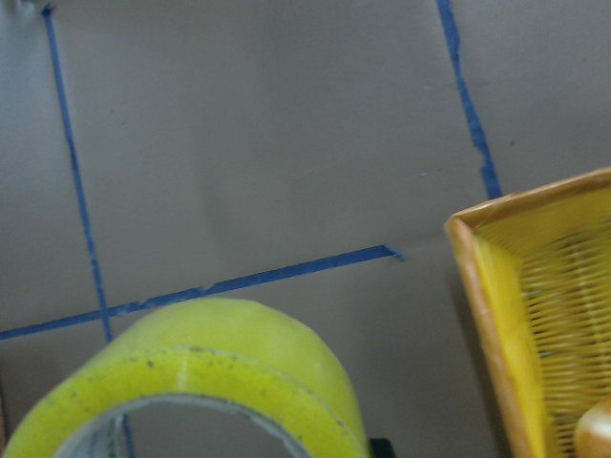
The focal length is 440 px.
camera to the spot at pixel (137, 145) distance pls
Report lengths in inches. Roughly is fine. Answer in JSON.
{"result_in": 18}
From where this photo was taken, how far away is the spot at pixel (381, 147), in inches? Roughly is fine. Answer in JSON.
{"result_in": 14}
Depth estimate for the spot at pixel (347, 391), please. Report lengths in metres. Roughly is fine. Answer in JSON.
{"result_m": 0.13}
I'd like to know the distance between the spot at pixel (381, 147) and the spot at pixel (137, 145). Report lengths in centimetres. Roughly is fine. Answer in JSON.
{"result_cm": 25}
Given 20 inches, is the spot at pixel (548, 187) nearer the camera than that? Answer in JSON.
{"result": true}
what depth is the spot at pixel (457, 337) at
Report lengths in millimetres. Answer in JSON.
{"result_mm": 341}
